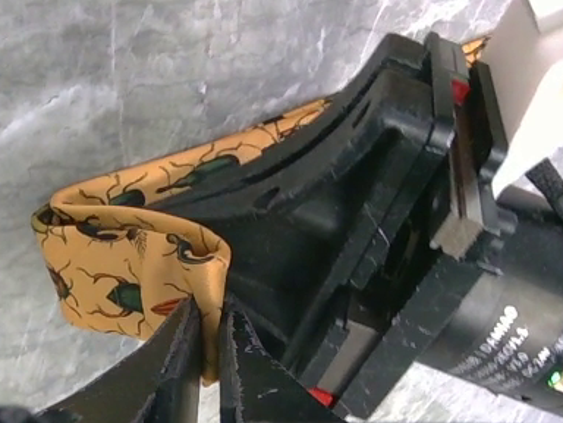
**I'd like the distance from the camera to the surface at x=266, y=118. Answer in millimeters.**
Around 234 mm

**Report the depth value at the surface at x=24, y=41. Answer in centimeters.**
Around 16.9 cm

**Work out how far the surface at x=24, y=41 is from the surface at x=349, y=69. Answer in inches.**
Around 5.4 in

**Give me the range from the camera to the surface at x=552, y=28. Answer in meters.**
Around 0.120 m

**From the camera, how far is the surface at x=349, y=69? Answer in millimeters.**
Around 254 mm

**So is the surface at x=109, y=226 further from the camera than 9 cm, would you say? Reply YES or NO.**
YES

